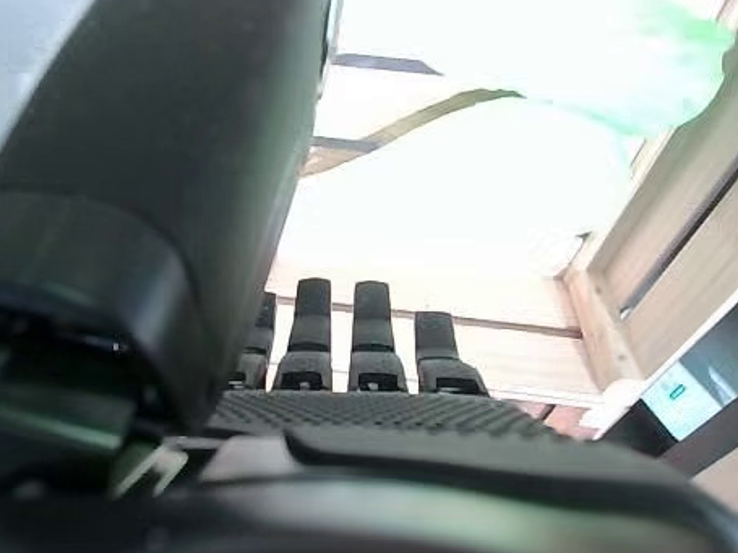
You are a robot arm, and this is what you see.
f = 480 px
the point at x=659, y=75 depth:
0.283 m
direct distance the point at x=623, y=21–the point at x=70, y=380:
0.319 m
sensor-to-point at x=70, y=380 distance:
0.050 m
